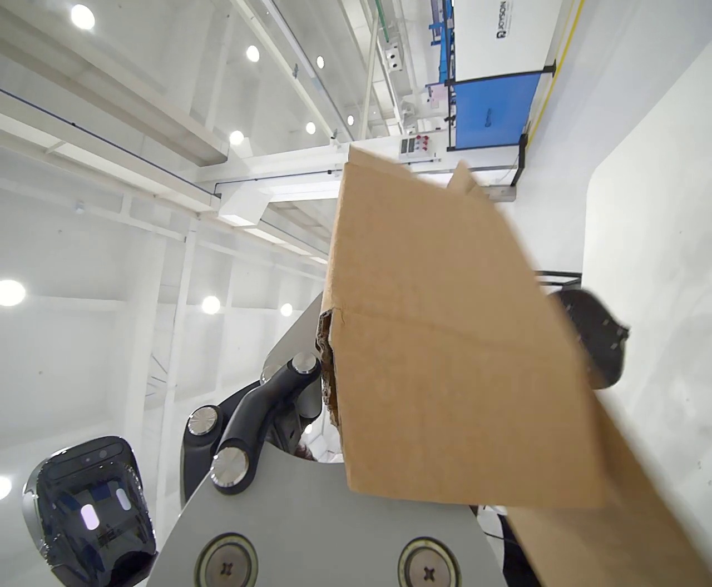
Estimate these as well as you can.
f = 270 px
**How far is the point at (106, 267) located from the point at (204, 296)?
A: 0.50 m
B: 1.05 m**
B: 1.05 m

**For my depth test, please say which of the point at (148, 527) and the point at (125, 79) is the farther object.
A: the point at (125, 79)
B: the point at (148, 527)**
A: the point at (125, 79)

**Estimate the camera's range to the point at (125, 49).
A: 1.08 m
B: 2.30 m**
B: 2.30 m

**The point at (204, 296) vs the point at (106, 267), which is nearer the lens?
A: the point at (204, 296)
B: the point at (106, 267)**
B: the point at (106, 267)

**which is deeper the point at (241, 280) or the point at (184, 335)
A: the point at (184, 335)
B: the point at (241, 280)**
B: the point at (241, 280)

